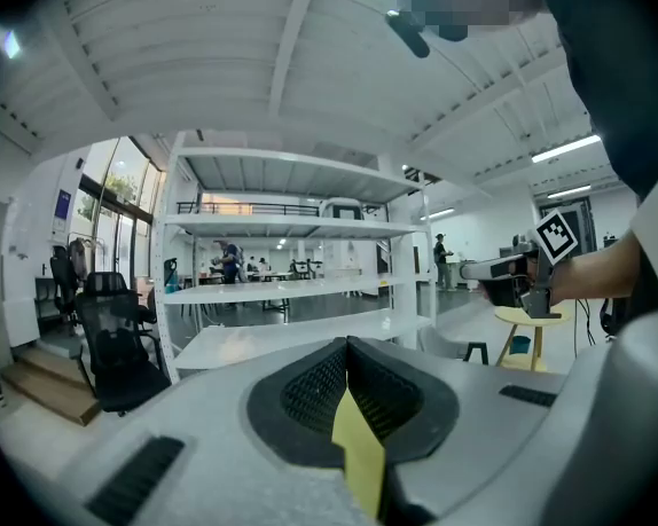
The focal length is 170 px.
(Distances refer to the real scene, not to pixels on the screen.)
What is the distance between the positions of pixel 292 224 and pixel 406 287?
1463mm

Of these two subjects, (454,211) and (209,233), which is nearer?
(209,233)

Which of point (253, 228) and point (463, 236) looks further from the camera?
point (463, 236)

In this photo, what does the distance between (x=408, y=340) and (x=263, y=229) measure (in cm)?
186.1

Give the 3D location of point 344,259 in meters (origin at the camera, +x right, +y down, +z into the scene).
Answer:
(0.431, -0.093, 4.801)

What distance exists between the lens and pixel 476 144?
1.80 m

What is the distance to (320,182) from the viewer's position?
1.37 m

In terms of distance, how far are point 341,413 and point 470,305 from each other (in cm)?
361.0

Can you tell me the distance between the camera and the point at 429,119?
5.166 feet

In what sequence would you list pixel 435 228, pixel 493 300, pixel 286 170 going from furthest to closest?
1. pixel 435 228
2. pixel 286 170
3. pixel 493 300

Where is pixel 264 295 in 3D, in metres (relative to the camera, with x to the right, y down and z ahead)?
(-0.357, 0.179, 0.929)

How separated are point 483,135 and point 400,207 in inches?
72.53

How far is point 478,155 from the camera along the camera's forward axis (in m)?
2.02

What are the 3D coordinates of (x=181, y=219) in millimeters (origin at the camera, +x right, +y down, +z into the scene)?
(-786, -218, 759)

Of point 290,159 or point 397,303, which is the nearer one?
point 290,159

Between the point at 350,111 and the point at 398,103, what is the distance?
1.858 feet

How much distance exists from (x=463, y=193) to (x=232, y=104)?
5.00 metres

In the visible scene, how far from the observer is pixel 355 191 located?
1575 millimetres

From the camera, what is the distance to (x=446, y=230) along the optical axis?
448.6 cm

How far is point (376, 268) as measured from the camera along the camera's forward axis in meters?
3.88

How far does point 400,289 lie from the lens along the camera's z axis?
1868 mm

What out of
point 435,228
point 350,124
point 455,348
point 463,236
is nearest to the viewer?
point 455,348

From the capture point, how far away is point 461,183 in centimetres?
261.3
